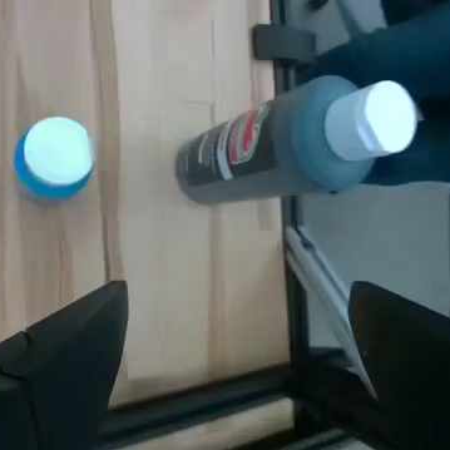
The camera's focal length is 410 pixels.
### depth of the small blue bottle
A: 25 cm
B: 38 cm
C: 16 cm
C

### Is the small blue bottle positioned to the left or right of the gripper in this frame?
A: left
B: right
A

### State the distance between the gripper fingertips and the white cap.
A: 9 cm
B: 5 cm
C: 14 cm
A

